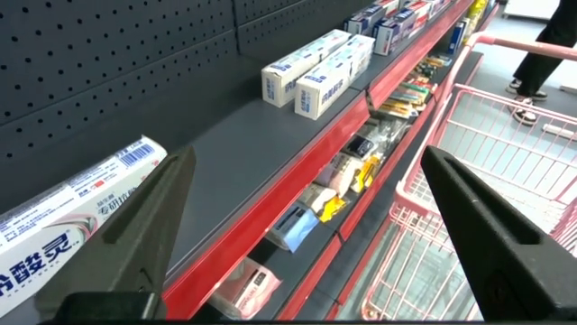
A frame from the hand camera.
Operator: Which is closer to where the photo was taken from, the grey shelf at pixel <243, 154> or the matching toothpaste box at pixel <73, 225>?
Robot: matching toothpaste box
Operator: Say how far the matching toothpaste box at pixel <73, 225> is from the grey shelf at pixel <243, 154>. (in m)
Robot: 0.192
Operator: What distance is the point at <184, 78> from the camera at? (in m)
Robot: 0.561
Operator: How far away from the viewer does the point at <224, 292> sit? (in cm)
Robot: 64.0
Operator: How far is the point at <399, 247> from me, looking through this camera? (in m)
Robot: 1.294
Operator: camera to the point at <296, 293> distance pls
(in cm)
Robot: 68.5
